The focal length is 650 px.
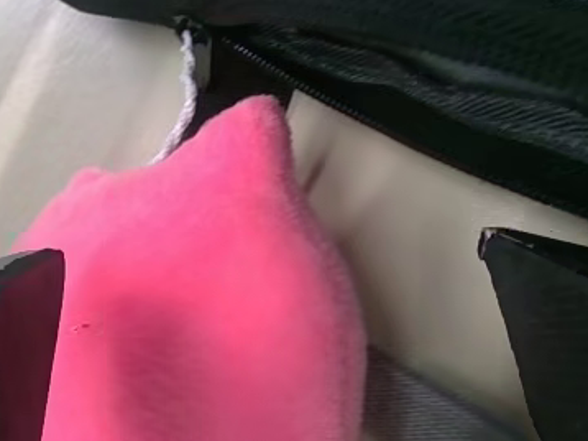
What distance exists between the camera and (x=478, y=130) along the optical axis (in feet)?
0.408

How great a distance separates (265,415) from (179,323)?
2.1cm

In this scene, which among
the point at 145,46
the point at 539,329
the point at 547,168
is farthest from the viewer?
the point at 145,46

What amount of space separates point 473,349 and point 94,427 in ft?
0.227

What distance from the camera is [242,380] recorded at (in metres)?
0.108

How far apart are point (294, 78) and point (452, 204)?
0.160ft

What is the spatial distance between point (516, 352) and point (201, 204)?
5.8 centimetres

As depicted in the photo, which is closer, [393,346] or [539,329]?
[539,329]

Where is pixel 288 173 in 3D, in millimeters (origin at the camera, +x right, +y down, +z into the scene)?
(-1, -8, 120)

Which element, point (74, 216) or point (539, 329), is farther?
point (74, 216)

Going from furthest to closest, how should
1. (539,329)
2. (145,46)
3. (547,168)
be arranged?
(145,46) → (547,168) → (539,329)

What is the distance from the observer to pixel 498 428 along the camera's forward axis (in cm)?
11.7

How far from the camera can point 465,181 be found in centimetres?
13.2

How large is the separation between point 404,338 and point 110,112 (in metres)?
0.140

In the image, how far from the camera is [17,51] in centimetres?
27.8

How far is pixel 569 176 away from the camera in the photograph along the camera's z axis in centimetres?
11.5

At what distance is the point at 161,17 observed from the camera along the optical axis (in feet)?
0.589

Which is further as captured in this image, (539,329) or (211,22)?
(211,22)

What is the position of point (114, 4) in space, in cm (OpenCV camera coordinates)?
(-5.6, -6.7, 19.4)

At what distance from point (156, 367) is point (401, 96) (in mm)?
72

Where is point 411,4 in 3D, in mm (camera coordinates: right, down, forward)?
(18, -34, 105)

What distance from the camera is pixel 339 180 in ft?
0.496

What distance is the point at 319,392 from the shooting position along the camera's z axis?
10.5 cm
